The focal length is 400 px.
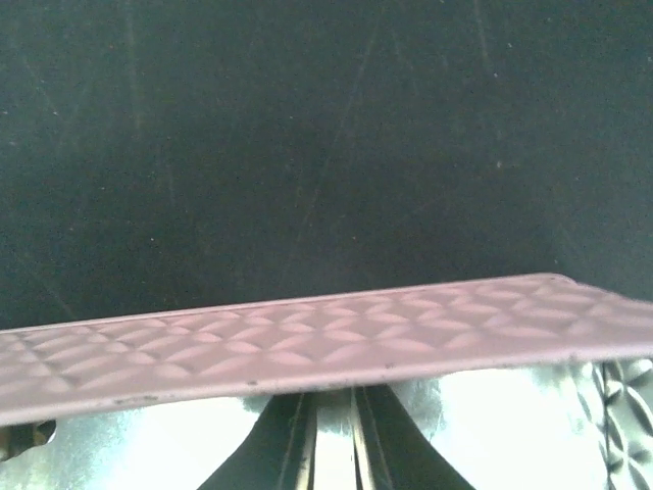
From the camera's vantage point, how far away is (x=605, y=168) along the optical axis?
0.320ft

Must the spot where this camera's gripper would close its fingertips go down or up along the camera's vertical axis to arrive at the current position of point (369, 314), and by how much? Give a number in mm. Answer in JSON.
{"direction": "up", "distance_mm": 19}

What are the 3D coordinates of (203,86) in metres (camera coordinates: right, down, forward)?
(-0.029, -0.039, 0.096)

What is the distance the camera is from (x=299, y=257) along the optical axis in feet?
0.325

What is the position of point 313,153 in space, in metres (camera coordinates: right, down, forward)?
(-0.002, -0.022, 0.097)

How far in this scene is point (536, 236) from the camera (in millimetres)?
99

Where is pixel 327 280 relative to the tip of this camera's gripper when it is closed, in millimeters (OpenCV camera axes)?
(-2, -25, 4)

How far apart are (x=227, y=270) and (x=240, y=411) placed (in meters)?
0.036

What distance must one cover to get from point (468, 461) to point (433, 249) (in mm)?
56

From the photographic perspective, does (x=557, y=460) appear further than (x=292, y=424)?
Yes

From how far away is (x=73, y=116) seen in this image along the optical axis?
9.6 cm

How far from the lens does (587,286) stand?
0.324ft

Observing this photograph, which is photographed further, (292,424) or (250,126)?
(250,126)

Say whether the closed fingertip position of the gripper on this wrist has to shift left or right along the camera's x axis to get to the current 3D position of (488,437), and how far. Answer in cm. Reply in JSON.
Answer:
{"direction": "right", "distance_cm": 4.0}

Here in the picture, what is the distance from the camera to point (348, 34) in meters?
0.095

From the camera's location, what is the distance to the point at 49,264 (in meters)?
0.099

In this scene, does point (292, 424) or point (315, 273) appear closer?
point (292, 424)

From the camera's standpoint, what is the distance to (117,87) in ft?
0.314

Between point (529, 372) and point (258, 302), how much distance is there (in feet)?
0.233

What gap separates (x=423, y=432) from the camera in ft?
0.334

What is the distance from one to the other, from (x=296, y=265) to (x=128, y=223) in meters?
0.043

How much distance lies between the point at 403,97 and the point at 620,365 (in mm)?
87

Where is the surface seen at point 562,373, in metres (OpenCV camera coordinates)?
(0.061, 0.032, 0.101)

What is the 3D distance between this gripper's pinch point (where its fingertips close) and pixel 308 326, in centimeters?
2.1
